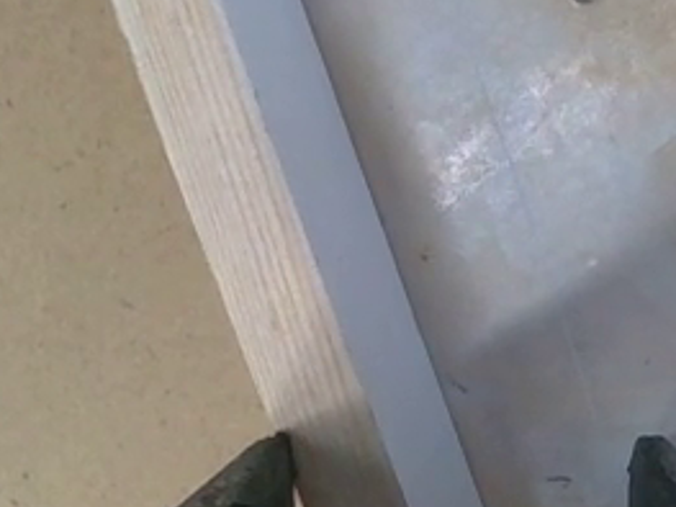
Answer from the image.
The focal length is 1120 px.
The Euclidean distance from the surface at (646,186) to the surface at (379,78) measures 0.039 m.
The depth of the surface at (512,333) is 0.150 m.
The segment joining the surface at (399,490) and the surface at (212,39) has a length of 0.061 m.
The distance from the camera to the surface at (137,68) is 0.145 m.
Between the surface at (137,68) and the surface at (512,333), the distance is 0.059 m.
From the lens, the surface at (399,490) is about 0.143 m away.
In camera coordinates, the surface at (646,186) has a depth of 0.138 m.
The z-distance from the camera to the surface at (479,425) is 0.155 m.
